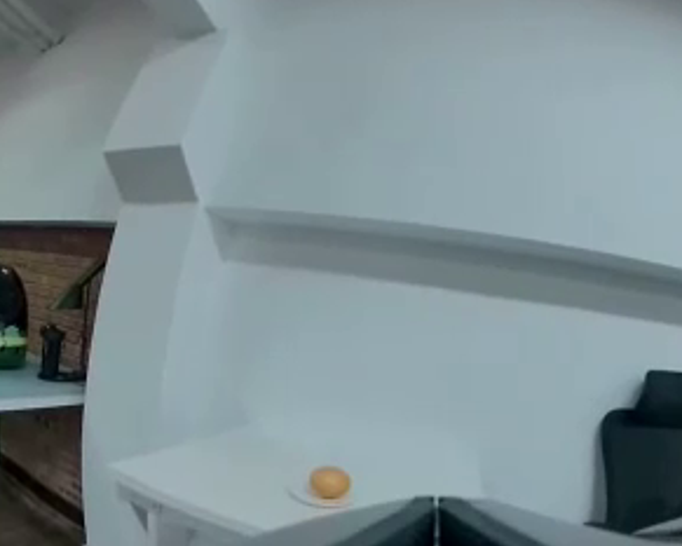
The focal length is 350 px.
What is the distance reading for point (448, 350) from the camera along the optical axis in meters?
1.061

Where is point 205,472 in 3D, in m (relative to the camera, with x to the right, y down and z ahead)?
(-0.330, 0.436, 0.741)

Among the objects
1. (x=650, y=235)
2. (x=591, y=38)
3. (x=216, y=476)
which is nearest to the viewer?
(x=216, y=476)

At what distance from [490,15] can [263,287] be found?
4.400 feet

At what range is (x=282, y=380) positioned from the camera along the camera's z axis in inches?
47.66

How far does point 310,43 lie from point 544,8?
0.930m

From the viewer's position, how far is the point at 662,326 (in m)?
0.850

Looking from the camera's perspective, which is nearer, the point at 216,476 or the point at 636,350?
the point at 216,476

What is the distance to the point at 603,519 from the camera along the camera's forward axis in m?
0.762

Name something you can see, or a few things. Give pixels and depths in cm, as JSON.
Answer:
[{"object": "food", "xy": [329, 486], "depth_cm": 66.0}]

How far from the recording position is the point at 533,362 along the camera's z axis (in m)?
0.969

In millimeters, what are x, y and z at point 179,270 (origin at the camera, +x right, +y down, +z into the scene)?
(-550, -16, 1223)

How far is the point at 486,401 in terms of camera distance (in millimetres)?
987

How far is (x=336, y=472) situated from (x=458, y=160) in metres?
0.932

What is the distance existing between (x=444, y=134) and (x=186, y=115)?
0.851 metres

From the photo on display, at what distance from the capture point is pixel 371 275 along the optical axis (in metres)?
1.198

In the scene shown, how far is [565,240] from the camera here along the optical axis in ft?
2.904

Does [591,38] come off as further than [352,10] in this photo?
No
